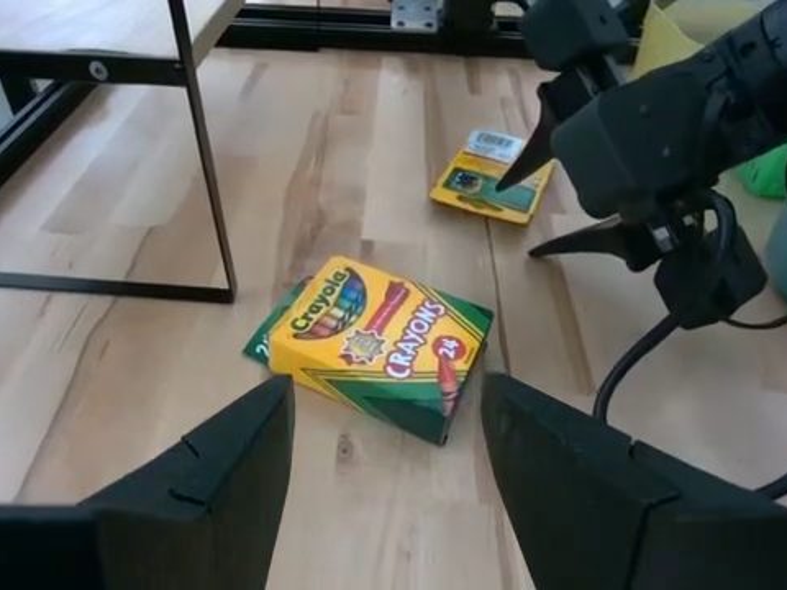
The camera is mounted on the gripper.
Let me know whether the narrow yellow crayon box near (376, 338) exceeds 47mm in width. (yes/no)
Yes
